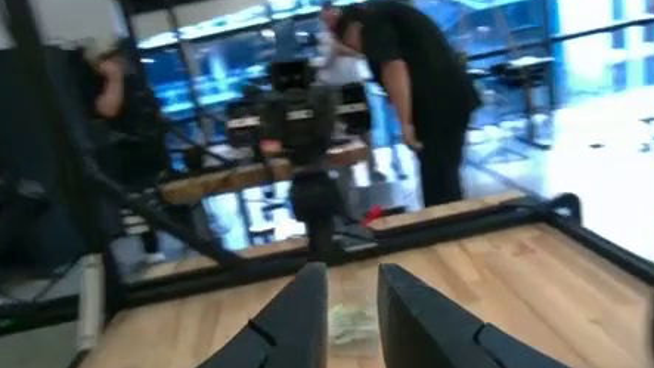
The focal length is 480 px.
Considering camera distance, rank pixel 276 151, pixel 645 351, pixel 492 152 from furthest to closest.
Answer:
pixel 492 152, pixel 276 151, pixel 645 351

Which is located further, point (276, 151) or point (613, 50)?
point (613, 50)

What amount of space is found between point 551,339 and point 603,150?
416.6 centimetres

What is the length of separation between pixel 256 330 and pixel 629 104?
552.9 centimetres

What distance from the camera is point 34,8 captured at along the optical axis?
63.9 cm

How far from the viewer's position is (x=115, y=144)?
2.007m

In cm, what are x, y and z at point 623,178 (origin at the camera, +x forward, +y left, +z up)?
(335.2, -204.8, 3.8)

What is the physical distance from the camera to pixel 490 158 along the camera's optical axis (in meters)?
4.494

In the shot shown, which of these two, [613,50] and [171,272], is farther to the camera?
[613,50]

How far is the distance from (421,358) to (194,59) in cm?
495.1

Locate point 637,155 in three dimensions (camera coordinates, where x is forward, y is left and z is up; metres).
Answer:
(3.735, -2.380, 0.213)

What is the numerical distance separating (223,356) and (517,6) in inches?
206.72

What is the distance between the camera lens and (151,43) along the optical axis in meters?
4.667

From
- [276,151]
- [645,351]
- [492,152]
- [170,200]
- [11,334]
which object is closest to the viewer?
[645,351]

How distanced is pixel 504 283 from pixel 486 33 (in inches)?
181.25

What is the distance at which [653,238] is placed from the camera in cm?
245.2

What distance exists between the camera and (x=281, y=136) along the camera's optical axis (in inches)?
22.76

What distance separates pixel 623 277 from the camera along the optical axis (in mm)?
584

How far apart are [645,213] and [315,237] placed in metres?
2.666

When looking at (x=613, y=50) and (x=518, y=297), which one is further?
(x=613, y=50)

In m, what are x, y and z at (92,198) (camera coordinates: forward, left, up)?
(0.744, 0.367, -0.023)

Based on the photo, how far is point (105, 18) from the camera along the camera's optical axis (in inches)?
154.96

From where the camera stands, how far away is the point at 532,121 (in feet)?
15.881
